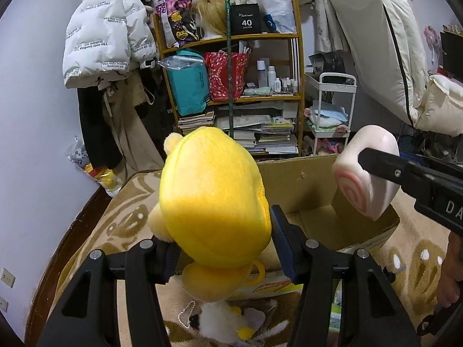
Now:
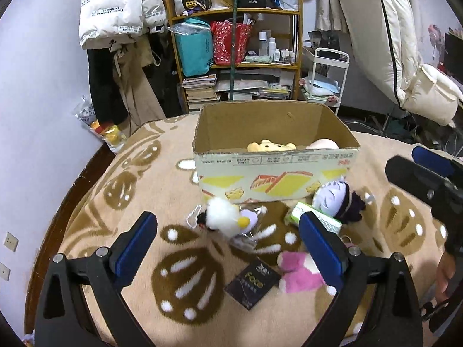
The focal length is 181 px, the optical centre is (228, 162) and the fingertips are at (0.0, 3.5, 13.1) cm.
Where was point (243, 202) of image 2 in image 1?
[248, 299]
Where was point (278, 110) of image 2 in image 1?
[290, 172]
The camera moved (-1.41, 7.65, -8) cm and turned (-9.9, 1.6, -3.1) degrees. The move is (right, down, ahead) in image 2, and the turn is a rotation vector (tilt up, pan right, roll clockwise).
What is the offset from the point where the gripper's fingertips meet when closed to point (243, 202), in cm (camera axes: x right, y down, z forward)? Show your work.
Same point in image 1: (248, 299)
Lens distortion: too large to triangulate
Estimated depth ≈ 29.2 cm
Right of the camera ≈ 2.5 cm
Down from the camera ≈ 6.6 cm
Offset = (right, down, depth) − fingertips = (2.5, 6.6, 29.2) − (0.0, 3.5, 13.1) = (2.5, 3.1, 16.1) cm
Between the fingers? no
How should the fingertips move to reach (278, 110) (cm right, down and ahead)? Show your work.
Same point in image 1: (290, 172)
Lens distortion: too large to triangulate
Estimated depth ≈ 33.1 cm
Right of the camera ≈ 9.7 cm
Down from the camera ≈ -10.2 cm
Offset = (right, down, depth) − fingertips = (9.7, -10.2, 33.1) − (0.0, 3.5, 13.1) = (9.7, -13.7, 20.0) cm
Between the fingers? no
